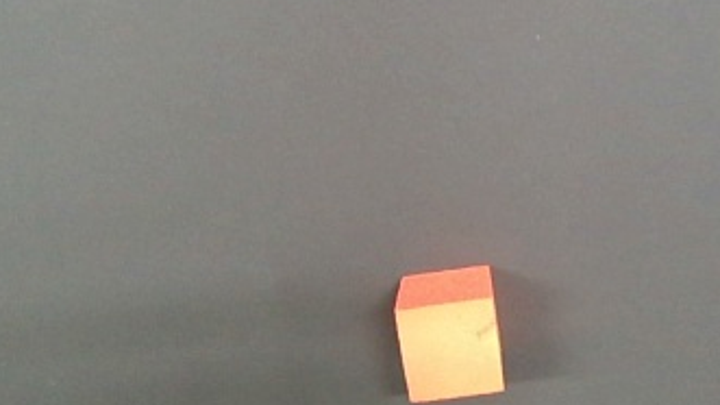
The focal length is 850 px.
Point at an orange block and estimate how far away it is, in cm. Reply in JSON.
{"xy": [447, 312], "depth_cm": 52.0}
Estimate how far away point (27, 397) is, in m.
0.60
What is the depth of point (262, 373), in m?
0.59
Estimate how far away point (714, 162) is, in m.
0.56
